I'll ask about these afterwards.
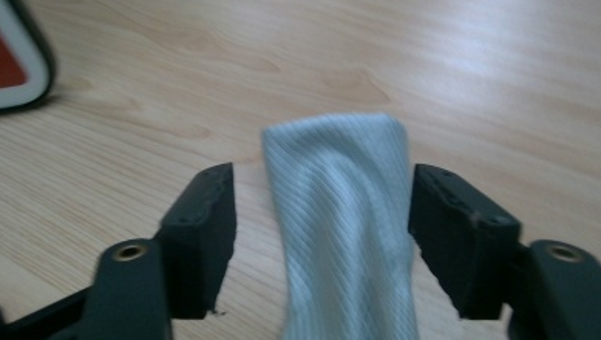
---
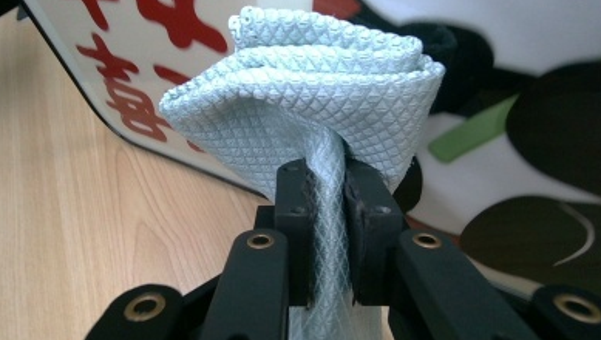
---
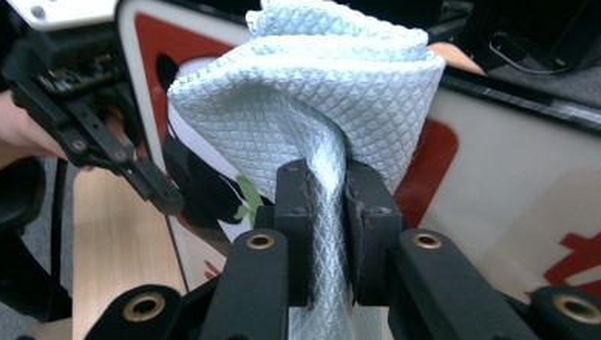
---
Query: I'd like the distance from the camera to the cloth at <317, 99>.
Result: 83 millimeters.
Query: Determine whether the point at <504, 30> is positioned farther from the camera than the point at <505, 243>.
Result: Yes.
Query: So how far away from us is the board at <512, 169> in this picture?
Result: 88 millimeters.
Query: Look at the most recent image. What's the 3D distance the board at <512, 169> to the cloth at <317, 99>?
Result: 54 millimeters.
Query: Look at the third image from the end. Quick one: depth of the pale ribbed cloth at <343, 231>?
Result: 132 millimeters.
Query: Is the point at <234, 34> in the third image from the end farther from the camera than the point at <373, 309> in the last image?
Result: Yes.
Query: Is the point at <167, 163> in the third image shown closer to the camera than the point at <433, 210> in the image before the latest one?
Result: No.
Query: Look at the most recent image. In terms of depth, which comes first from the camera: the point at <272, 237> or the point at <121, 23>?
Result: The point at <272, 237>.
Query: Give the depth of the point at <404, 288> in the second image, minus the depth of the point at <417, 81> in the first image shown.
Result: -119 millimeters.
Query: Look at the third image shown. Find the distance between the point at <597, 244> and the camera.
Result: 85 millimeters.
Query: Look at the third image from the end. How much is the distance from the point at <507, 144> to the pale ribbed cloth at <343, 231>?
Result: 102 millimeters.
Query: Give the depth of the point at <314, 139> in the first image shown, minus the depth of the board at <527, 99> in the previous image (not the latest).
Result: 56 millimeters.
